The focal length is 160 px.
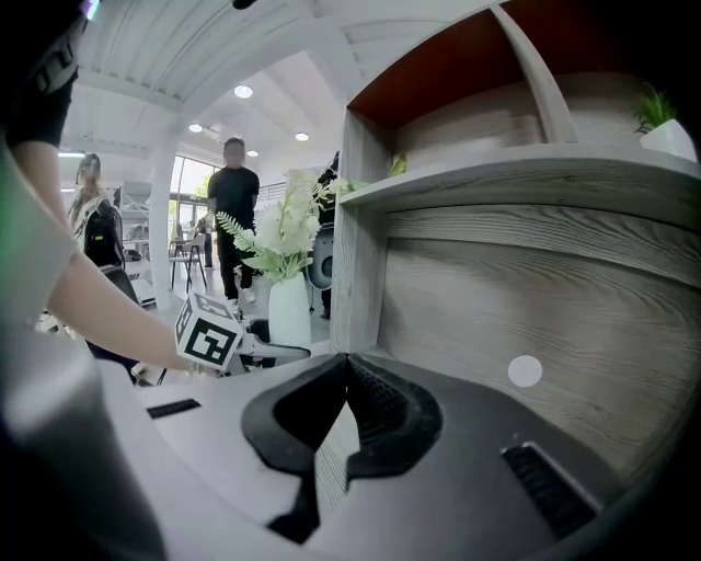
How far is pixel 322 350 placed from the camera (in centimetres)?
43.4

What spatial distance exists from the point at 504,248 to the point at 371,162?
290mm

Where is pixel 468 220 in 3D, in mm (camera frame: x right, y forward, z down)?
(172, 207, -83)

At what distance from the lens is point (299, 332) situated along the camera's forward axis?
261mm

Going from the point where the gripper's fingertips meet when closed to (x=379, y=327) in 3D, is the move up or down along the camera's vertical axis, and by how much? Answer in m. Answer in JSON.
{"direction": "down", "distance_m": 0.076}

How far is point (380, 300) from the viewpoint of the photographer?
396 millimetres

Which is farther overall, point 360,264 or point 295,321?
point 360,264

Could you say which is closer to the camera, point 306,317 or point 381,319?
point 306,317

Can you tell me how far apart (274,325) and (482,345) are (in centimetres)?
33.8

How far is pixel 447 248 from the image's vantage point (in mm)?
250

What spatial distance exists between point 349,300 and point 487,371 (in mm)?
285

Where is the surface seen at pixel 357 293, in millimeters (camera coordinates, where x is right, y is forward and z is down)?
(14, 357, 34)

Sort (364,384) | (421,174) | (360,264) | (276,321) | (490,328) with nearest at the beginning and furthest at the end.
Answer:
(364,384) → (421,174) → (490,328) → (276,321) → (360,264)

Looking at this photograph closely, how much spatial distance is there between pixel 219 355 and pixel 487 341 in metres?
0.375

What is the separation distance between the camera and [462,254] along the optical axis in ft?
0.755

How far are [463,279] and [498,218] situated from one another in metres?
0.105

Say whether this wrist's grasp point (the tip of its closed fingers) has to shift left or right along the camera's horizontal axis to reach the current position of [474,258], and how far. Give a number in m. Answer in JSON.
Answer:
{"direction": "right", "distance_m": 0.193}

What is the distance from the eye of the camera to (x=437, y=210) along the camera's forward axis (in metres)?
0.247

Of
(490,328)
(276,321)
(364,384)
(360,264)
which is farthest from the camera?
(360,264)

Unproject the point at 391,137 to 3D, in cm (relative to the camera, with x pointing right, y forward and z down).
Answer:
(9.5, 31.4, -32.8)

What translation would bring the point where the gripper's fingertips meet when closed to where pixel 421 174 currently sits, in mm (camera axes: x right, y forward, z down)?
(77, 36, -156)

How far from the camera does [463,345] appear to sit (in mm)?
232

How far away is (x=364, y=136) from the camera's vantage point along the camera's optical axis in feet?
0.925

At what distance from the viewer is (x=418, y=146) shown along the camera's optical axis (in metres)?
0.270

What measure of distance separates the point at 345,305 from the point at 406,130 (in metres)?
0.411

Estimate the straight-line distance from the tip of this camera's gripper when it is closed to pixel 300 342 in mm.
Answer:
182

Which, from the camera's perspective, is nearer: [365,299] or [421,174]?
[421,174]
